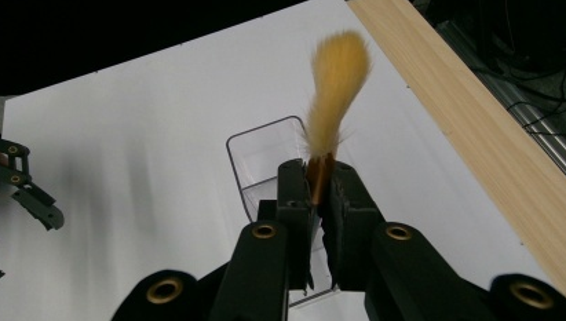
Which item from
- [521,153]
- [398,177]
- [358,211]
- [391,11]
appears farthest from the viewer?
[391,11]

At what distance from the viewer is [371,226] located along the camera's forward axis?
0.242 feet

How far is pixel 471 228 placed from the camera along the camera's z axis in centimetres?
28.8

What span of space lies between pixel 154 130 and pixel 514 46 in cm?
147.1

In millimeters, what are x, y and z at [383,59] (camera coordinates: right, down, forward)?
(132, -132, 391)

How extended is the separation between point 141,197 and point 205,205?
7.7 cm

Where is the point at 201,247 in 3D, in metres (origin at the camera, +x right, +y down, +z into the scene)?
(-0.082, 0.088, 0.303)

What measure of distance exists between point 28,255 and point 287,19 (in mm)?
431

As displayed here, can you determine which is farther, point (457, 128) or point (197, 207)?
point (457, 128)

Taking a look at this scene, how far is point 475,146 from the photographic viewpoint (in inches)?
13.97

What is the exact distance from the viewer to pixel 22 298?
29.9 centimetres

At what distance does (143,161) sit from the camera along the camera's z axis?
1.162 feet

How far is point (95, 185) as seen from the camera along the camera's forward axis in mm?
346

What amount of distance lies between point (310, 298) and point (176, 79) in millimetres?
319

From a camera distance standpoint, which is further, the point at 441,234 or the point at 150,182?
the point at 150,182

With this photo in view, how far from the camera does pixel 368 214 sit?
7.3cm

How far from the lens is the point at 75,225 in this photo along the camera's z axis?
328 millimetres
